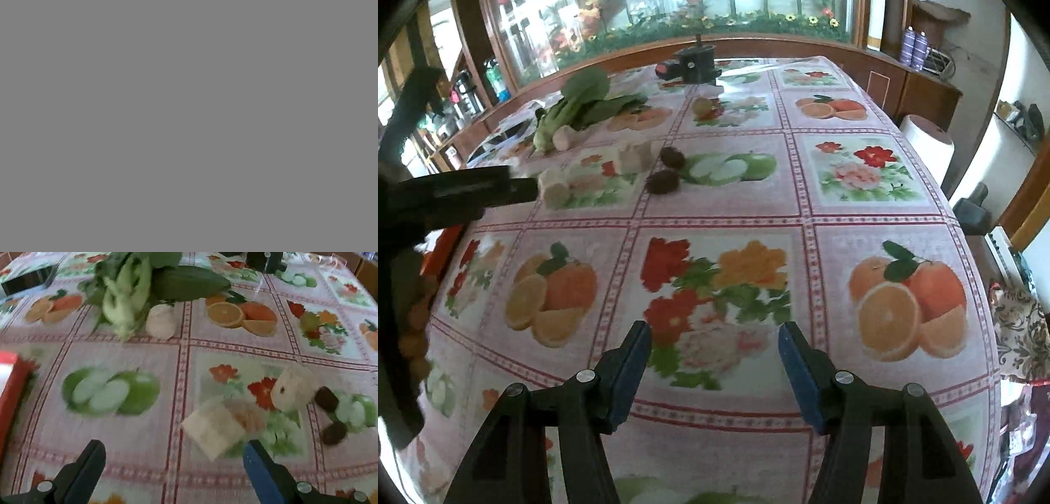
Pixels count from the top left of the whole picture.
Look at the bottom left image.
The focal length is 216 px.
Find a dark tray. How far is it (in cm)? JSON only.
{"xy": [30, 278], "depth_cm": 27.9}
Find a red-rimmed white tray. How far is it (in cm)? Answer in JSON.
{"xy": [2, 410], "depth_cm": 13.1}
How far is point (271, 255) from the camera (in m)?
0.268
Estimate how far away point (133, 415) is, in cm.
16.2
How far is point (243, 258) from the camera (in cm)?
32.2
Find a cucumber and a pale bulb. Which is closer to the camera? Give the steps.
Cucumber: at (191, 283), depth ≈ 24.5 cm
Pale bulb: at (160, 320), depth ≈ 18.8 cm
Compare the depths: 18.8 < 24.5
Closer to the camera: pale bulb
